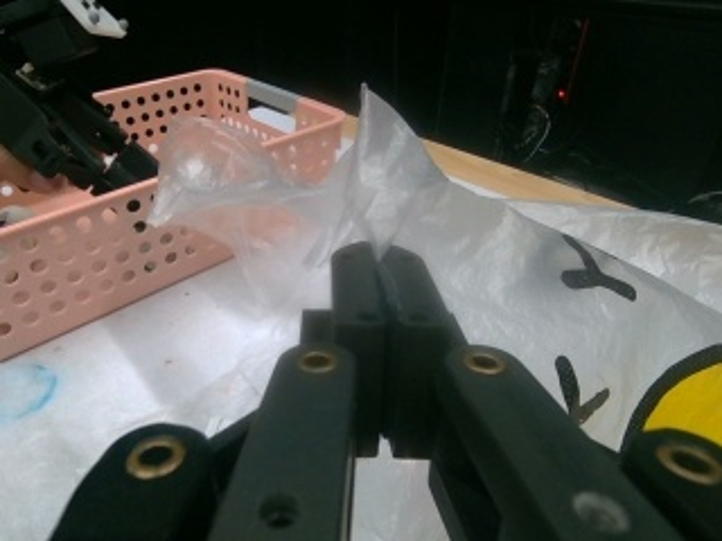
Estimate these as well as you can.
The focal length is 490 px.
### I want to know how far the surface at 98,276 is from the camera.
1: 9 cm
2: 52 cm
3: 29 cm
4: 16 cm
3: 29 cm

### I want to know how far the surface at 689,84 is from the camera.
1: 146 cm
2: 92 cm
1: 146 cm

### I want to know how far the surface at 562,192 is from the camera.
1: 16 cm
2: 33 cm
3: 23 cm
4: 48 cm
4: 48 cm

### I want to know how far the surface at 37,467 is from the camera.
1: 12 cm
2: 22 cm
2: 22 cm

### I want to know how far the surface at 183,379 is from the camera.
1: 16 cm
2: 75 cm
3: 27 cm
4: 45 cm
3: 27 cm

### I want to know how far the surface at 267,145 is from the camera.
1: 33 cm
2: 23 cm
1: 33 cm

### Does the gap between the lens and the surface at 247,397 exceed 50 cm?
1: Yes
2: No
2: No

